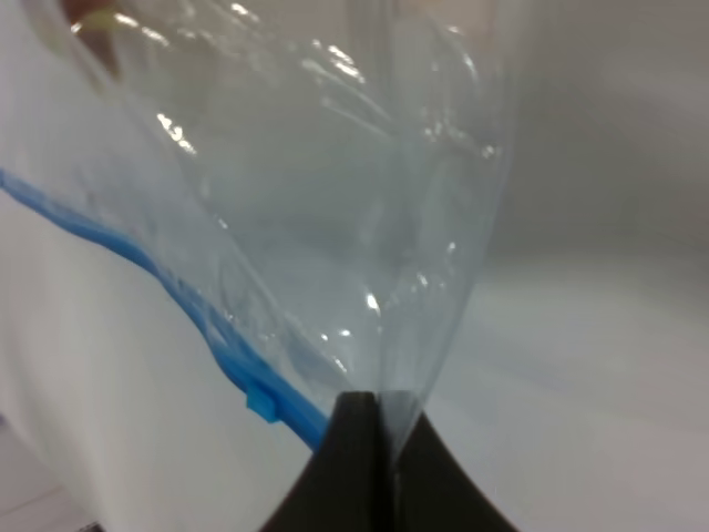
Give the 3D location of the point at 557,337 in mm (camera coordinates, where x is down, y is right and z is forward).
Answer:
(13, 41, 135)

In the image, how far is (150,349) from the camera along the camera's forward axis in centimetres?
31.7

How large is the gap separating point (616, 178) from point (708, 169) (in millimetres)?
15

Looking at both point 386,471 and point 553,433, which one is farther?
point 553,433

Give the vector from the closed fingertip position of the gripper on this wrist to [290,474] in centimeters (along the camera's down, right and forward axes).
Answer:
(4.3, -2.7, 12.1)

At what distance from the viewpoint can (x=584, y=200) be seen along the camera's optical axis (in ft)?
0.40

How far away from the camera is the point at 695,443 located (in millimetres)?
119

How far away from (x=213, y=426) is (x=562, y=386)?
0.599ft

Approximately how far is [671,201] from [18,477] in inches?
40.84

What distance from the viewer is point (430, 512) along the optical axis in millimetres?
81

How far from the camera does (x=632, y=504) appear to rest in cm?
13.2

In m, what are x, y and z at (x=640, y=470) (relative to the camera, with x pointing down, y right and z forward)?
(0.038, 0.055, 0.129)

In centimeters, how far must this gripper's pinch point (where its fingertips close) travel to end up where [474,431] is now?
4.8

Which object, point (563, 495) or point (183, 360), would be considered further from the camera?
point (183, 360)

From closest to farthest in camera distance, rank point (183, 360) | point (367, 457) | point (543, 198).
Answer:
point (367, 457)
point (543, 198)
point (183, 360)

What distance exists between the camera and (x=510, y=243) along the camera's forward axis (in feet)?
0.45

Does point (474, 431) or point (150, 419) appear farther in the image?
point (150, 419)

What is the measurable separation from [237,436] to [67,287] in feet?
0.60

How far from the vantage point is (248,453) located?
26.3 centimetres

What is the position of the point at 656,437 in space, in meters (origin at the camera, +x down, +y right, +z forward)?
(0.031, 0.056, 0.124)

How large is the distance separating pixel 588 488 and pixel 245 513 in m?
0.18

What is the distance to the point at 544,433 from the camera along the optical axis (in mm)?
144

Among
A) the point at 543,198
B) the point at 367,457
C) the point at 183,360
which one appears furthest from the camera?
the point at 183,360

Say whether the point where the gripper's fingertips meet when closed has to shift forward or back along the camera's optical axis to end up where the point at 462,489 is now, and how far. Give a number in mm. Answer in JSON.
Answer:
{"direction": "back", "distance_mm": 34}

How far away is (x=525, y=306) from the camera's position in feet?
0.45

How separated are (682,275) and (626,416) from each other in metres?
0.03

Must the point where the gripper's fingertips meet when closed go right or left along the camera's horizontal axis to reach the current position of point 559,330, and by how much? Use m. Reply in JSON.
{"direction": "right", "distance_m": 0.037}
